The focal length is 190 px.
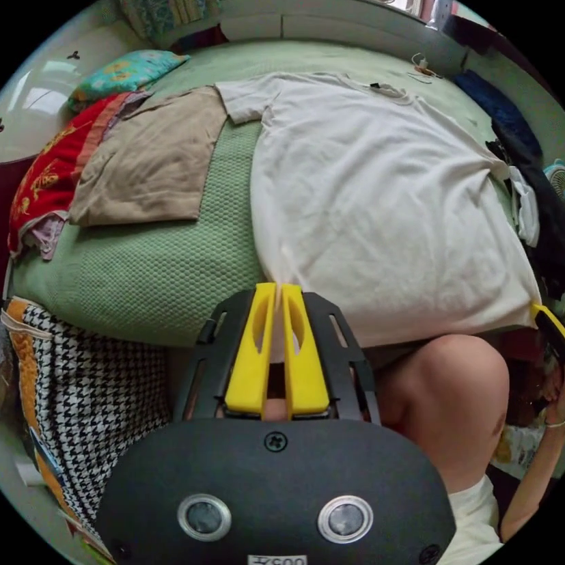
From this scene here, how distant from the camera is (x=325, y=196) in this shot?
0.244 m

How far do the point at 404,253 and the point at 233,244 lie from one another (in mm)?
226

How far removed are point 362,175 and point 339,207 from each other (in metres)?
0.076

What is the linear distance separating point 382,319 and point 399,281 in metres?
0.054

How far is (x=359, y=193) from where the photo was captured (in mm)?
242

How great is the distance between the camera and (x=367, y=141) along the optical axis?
0.266 m

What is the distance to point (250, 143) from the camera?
265 millimetres

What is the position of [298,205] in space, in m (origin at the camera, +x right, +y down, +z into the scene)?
(0.022, -0.101, 0.244)

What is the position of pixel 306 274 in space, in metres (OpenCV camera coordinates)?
(0.029, -0.009, 0.232)

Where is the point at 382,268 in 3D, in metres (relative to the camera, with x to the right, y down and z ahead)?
(0.127, -0.019, 0.224)

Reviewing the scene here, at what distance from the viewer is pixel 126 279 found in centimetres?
23.5

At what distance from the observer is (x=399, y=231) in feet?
0.750

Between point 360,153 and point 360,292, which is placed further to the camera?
point 360,153

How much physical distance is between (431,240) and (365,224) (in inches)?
4.12

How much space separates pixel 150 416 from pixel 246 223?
74.8cm

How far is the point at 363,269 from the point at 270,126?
285mm

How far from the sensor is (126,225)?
9.98 inches

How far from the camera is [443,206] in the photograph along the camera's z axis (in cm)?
23.2

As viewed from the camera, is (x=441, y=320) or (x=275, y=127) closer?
(x=441, y=320)

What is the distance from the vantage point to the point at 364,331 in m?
0.238
